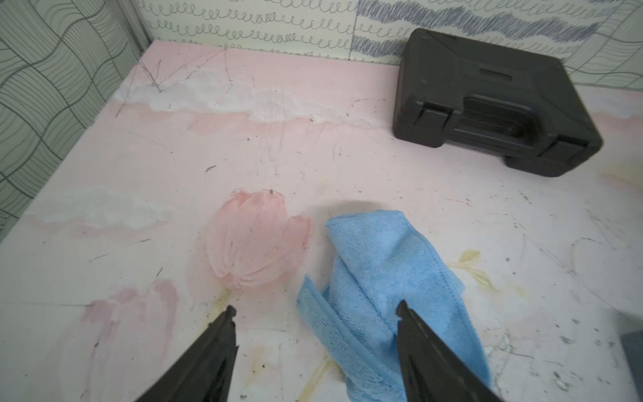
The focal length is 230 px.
* **the crumpled blue cloth at x=382, y=278 sideways distance from gripper:** 0.054 m right.
* **the crumpled blue cloth at x=382, y=278 offset from the fingertips along pointing direction:** 0.075 m.
